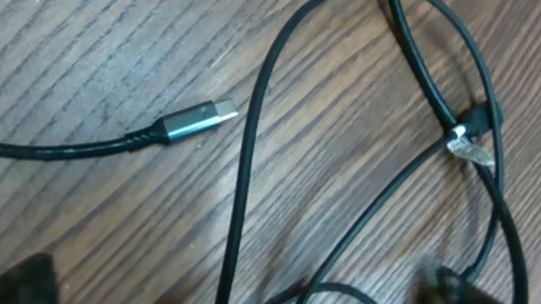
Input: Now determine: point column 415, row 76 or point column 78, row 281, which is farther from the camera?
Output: Point column 415, row 76 is the farther one.
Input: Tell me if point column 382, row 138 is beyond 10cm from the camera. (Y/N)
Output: Y.
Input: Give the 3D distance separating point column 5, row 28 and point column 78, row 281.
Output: It comes to 9.7cm.
